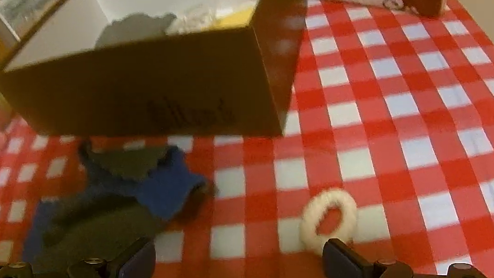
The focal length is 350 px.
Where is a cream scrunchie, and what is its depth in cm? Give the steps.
Location: (328, 199)
Edges: (300, 233), (357, 208)
Size in pixels = √((357 − 300)² + (233 − 208)²) = 62 px
Actual size ≈ 4.6 cm
Depth = focal length × actual size ÷ size in pixels = 350 × 4.6 ÷ 62 = 26.0 cm
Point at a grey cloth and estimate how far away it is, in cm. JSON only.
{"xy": [133, 27], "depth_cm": 45.4}
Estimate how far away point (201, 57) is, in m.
0.252
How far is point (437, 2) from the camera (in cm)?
33.3
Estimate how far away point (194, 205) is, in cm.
29.7
